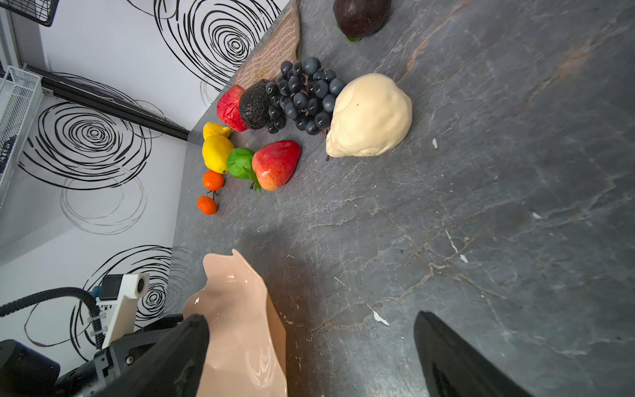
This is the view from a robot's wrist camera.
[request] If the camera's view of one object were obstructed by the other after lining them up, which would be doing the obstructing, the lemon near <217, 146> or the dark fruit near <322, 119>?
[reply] The dark fruit
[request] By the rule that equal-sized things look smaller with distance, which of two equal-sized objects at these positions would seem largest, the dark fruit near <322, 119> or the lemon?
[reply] The dark fruit
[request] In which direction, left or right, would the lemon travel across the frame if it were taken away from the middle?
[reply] Left
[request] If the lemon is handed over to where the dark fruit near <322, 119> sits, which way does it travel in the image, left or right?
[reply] Right
